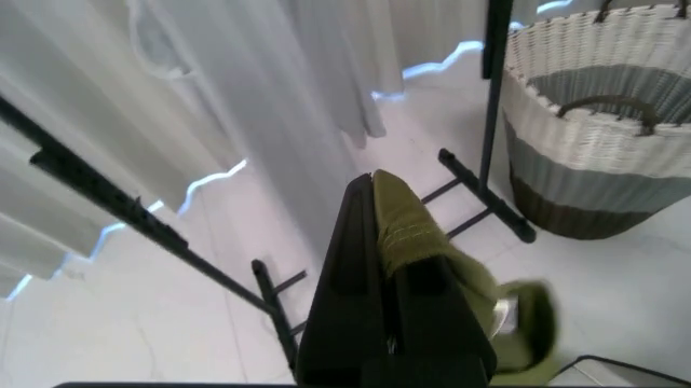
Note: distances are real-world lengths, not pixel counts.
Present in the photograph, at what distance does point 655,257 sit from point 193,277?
1339 mm

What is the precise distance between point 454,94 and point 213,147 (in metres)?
0.957

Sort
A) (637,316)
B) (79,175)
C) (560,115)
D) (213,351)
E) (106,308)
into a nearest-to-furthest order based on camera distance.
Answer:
(79,175)
(560,115)
(637,316)
(213,351)
(106,308)

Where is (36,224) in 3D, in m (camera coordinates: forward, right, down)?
(1.187, -1.053, 0.101)

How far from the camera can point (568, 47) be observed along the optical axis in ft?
2.698

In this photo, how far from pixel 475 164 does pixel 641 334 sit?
0.606 metres

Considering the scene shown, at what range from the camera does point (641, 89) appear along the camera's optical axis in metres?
0.840

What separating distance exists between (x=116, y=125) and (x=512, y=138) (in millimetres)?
1185

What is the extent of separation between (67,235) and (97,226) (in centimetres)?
10.8

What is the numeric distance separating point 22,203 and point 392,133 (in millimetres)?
1285

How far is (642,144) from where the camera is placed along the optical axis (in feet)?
1.986

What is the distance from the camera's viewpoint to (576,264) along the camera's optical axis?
0.908 m

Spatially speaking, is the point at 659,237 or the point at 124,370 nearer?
the point at 659,237

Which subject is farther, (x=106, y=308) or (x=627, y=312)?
(x=106, y=308)

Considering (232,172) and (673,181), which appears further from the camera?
(232,172)

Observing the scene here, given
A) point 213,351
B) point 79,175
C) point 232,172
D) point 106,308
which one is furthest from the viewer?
point 232,172

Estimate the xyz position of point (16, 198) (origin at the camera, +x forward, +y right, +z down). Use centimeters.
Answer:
(112.4, -105.9, 1.2)

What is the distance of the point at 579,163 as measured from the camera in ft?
2.284

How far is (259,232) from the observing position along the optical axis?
1232mm

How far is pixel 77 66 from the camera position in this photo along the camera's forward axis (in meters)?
0.976

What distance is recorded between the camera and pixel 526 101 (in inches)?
27.71

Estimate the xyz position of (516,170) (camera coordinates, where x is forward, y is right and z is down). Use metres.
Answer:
(0.909, 0.453, -0.064)

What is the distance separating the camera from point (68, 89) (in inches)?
39.17
